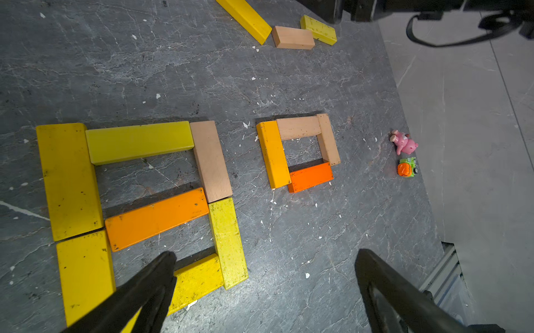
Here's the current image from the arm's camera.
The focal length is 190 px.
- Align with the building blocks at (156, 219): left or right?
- From what I can see, left.
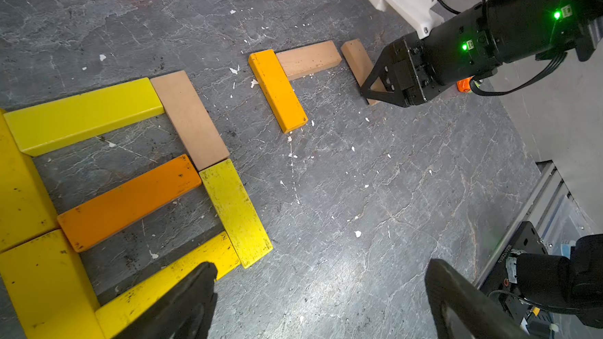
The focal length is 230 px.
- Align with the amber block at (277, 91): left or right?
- From what I can see, left.
